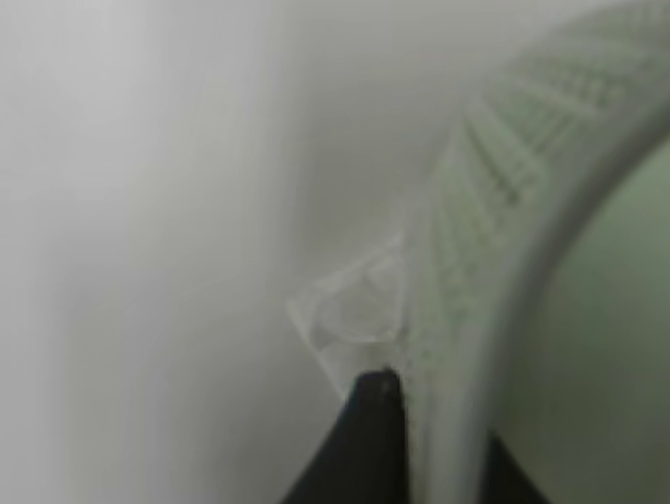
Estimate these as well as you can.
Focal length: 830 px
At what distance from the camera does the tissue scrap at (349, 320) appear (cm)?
Approximately 18.3 centimeters.
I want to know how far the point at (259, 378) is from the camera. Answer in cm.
Approximately 19.5 centimeters.
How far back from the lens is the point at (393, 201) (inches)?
Approximately 7.2 inches.
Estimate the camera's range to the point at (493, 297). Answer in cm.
Approximately 15.4 centimeters.
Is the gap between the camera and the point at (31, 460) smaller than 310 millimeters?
Yes.
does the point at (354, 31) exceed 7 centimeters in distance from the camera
Yes.
